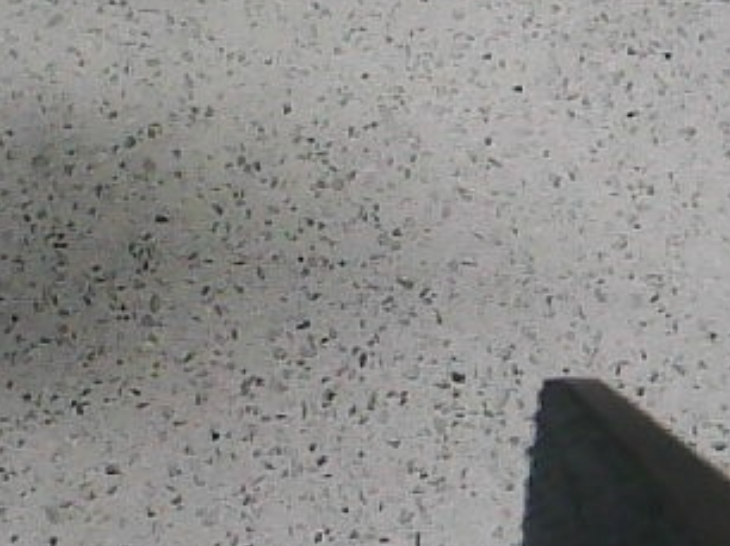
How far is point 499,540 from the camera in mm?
268

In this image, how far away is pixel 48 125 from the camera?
0.893 ft

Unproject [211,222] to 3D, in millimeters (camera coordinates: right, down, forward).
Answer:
(-36, -12, 274)

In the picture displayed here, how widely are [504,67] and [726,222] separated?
0.065 meters

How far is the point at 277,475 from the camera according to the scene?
26.2 cm

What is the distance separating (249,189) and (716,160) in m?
0.116

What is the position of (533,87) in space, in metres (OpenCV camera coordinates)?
(0.042, -0.047, 0.299)

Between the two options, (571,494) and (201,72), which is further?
(201,72)

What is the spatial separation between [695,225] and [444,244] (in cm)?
6.2

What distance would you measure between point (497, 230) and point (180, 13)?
9.4cm

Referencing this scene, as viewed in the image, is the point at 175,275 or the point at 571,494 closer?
the point at 571,494

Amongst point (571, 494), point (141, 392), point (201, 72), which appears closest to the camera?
point (571, 494)

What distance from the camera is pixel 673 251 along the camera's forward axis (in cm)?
29.4

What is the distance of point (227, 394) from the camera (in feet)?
0.867

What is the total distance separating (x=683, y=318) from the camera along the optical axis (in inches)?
11.43

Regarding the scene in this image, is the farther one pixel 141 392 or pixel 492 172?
pixel 492 172

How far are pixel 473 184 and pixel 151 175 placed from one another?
0.078 m

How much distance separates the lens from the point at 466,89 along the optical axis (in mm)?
295

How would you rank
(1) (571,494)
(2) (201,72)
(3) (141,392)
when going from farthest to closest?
(2) (201,72)
(3) (141,392)
(1) (571,494)

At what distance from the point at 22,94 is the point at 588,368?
14.7 cm

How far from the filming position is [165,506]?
256 millimetres

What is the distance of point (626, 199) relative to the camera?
0.970 ft

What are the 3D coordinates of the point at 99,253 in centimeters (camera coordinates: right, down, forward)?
(-6.1, -0.4, 26.7)
